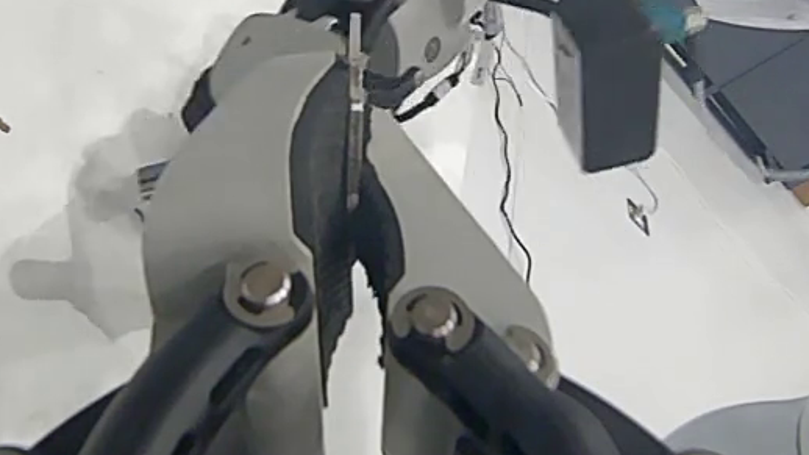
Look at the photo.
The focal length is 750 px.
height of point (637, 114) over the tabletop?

8.8 inches.

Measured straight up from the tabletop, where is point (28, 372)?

0.0 inches.

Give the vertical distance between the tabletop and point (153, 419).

8.8 inches.

